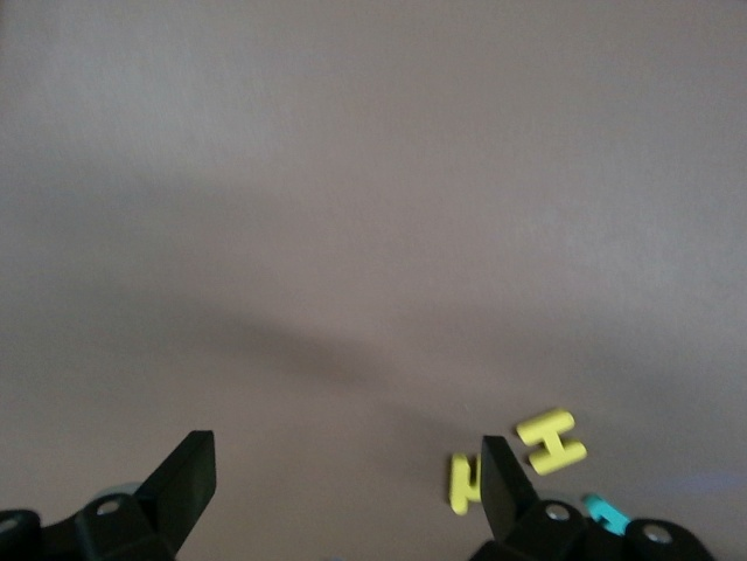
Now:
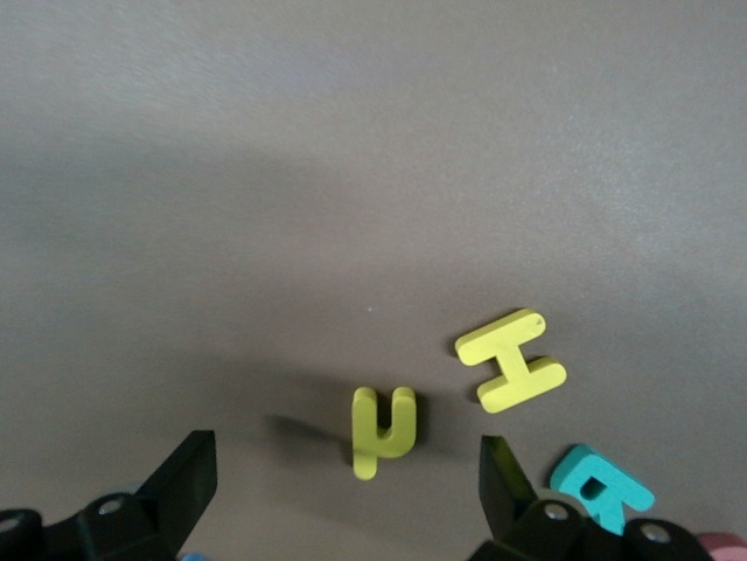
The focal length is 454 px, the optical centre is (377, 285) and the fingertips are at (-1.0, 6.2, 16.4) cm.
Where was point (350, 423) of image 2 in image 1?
[450, 475]
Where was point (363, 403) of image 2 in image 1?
[461, 464]
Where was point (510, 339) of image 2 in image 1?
[551, 427]
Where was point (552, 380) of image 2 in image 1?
[578, 455]
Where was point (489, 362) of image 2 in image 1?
[539, 442]
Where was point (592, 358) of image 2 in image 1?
[603, 441]
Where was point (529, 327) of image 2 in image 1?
[563, 421]
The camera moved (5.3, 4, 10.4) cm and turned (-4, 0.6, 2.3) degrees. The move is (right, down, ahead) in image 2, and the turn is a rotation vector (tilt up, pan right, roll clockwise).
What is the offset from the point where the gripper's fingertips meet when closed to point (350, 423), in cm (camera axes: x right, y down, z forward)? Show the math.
Match in image 1: (450, 475)
Lens distortion: small
Without the rotation = (450, 475) rotated by (4, -0.6, -2.3) degrees = (450, 436)
Parallax in x = 450 - 350 = 100 px
Pixels from centre = 450 - 377 = 73 px
Depth = (focal length * move right - pixels from centre * move ahead) / parallax = (454 * 5.3 - 73 * 10.4) / 100 = (2406.2 - 759.2) / 100 = 1647 / 100 = 16.5 cm
Right of the camera = (x - centre x) * depth / focal length = (350 - 377) * 16.5 / 454 = -1.0 cm
Down from the camera = (y - centre y) * depth / focal length = (423 - 285) * 16.5 / 454 = 5.0 cm
From the fingertips = (right, down, depth) - fingertips = (-1.0, 5.0, 16.5) - (-1.0, 6.2, 16.4) = (0.0, -1.2, 0.1) cm
Between the fingers? maybe
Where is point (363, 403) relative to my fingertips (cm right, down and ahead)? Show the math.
Match in image 1: (461, 464)
Lens distortion: small
Without the rotation = (461, 464) rotated by (4, -0.6, -2.3) degrees = (460, 425)
Parallax in x = 460 - 363 = 97 px
Pixels from centre = 460 - 377 = 83 px
Depth = (focal length * move right - pixels from centre * move ahead) / parallax = (454 * 5.3 - 83 * 10.4) / 97 = (2406.2 - 863.2) / 97 = 1543 / 97 = 15.9 cm
Right of the camera = (x - centre x) * depth / focal length = (363 - 377) * 15.9 / 454 = -0.5 cm
Down from the camera = (y - centre y) * depth / focal length = (403 - 285) * 15.9 / 454 = 4.1 cm
From the fingertips = (right, down, depth) - fingertips = (-0.5, 4.1, 15.9) - (-1.0, 6.2, 16.4) = (0.5, -2.1, -0.5) cm
Between the fingers? no
